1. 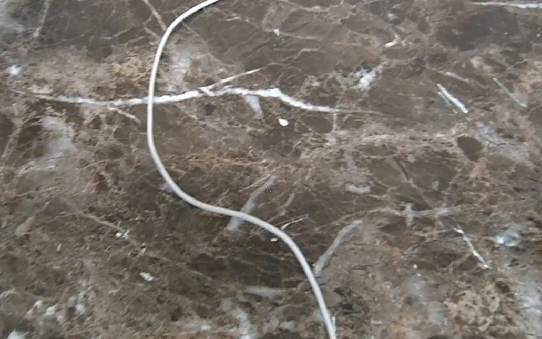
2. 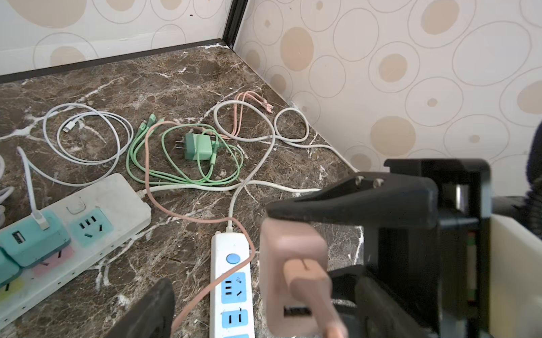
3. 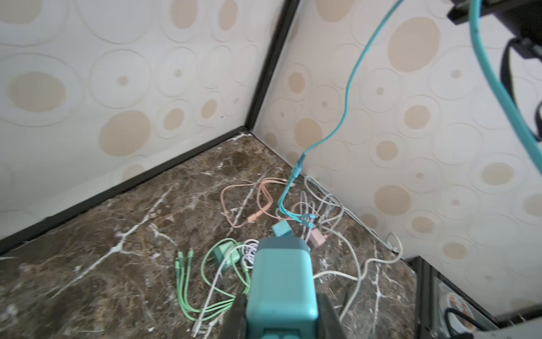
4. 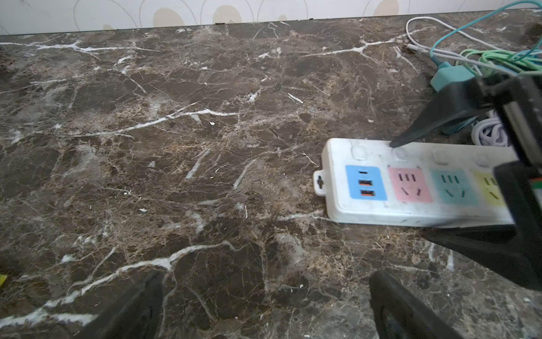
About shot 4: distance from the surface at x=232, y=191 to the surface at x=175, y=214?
0.060 meters
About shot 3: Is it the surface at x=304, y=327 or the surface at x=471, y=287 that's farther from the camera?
The surface at x=471, y=287
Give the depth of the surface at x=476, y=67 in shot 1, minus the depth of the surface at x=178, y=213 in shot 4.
0.055 meters
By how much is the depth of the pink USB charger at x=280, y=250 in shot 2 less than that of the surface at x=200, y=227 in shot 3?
0.400 meters
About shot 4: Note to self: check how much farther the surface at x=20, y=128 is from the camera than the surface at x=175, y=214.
0.040 meters
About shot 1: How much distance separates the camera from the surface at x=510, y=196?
0.229 meters
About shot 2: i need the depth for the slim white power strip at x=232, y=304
0.290 meters
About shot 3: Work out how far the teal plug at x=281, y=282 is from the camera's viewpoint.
0.083 meters
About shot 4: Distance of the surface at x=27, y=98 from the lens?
0.271 meters
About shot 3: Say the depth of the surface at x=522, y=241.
0.533 meters
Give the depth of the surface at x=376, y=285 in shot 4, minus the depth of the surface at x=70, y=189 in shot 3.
-0.350 meters
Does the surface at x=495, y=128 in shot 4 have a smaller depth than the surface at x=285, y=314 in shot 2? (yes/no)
No
